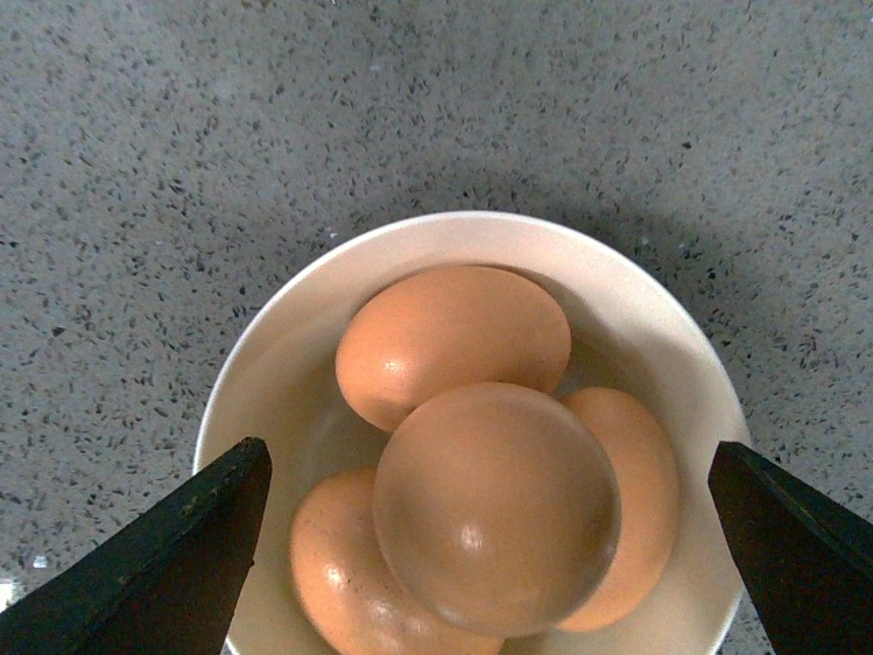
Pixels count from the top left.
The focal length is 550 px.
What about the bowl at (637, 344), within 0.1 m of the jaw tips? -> yes
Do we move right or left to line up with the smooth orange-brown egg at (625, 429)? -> right
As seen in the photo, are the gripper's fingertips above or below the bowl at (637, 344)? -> below
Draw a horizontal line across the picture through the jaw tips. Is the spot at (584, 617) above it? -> no
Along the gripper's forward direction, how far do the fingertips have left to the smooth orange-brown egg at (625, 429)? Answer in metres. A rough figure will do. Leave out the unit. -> 0.02
